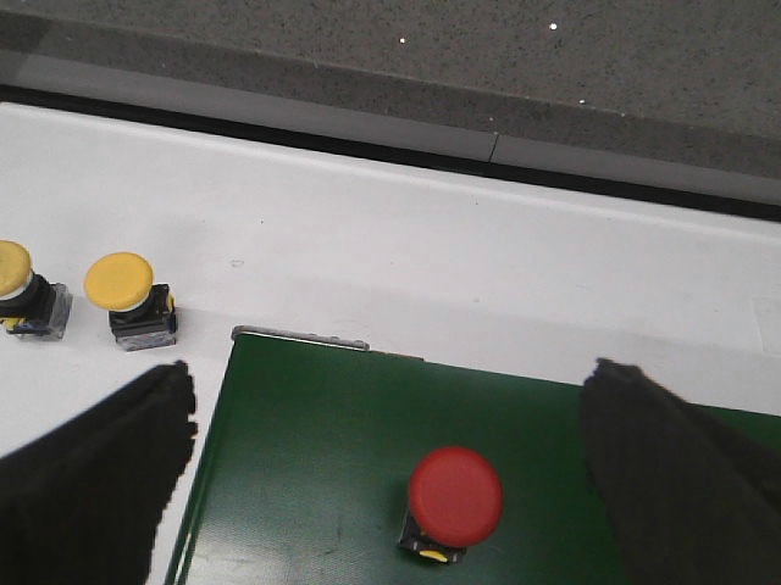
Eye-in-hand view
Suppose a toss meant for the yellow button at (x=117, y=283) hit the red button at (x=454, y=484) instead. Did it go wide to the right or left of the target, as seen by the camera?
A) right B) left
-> A) right
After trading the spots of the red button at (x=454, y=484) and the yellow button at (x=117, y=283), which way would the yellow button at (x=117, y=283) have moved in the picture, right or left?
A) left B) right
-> B) right
